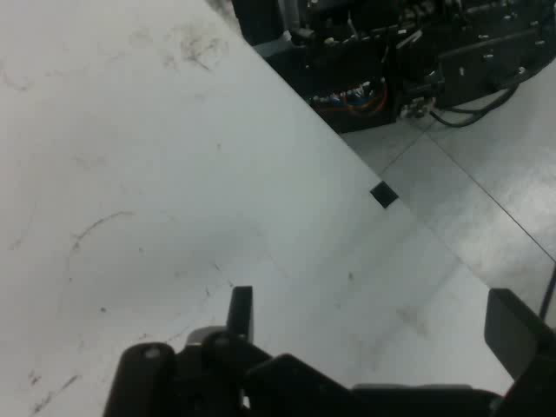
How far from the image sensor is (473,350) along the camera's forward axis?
409mm

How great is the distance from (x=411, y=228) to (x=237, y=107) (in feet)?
0.55

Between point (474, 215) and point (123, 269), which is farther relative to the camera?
point (474, 215)

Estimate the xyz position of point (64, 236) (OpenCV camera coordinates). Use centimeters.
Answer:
(-16.8, 2.3, 41.5)

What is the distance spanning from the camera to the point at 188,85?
16.32 inches

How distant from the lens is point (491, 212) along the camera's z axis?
126.1 centimetres

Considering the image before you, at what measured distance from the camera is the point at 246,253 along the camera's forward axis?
0.41 meters

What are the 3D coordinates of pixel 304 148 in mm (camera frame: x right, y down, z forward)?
(20, -46, 412)

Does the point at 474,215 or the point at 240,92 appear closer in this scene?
the point at 240,92

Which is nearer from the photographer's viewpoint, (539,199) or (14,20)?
(14,20)

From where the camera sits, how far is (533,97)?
1285 millimetres

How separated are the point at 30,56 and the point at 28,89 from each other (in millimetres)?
25

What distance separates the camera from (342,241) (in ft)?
1.35

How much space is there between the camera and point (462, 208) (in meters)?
1.26

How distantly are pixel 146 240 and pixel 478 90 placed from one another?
0.98 m

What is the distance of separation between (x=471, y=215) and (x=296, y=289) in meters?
0.96

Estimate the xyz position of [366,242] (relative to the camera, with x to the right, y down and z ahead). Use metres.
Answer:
(0.069, 0.027, 0.411)

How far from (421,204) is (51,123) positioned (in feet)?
3.27

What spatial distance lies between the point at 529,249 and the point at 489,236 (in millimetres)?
99

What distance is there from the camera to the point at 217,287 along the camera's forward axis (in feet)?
1.35

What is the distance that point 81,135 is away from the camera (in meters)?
0.42
